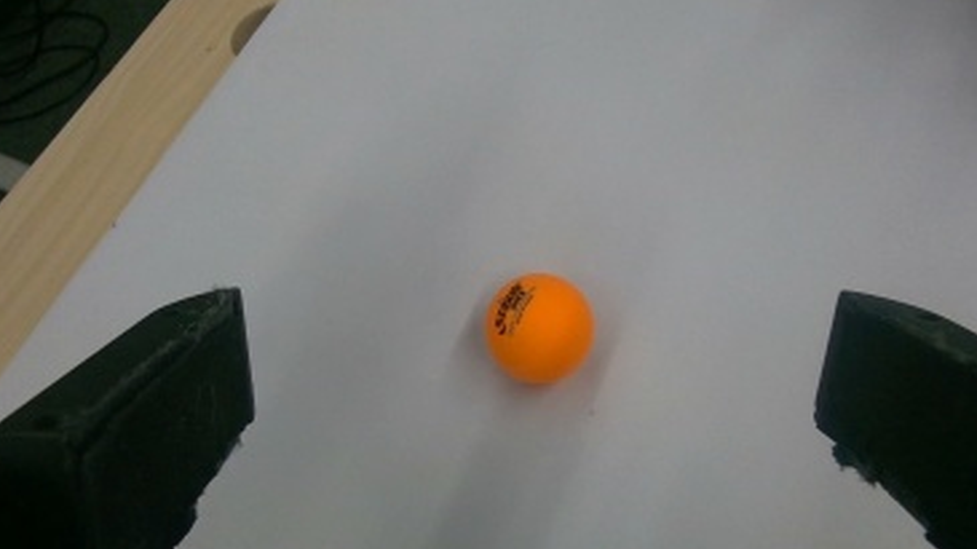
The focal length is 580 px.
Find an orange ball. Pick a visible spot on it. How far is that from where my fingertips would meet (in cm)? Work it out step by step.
Where the fingertips would meet: pixel (531, 309), depth ≈ 11.4 cm
Orange ball: pixel (539, 314), depth ≈ 20.5 cm
Ahead = object depth − fingertip depth = 20.5 − 11.4 = 9.1 cm
Right of the fingertips ≈ 1.1 cm
Down from the fingertips ≈ 0.8 cm
Distance = √(ahead² + right² + down²) = √(9.1² + 1.1² + 0.8²) = 9.2 cm
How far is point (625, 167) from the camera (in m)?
0.273
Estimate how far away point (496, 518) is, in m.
0.217
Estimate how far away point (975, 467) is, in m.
0.065
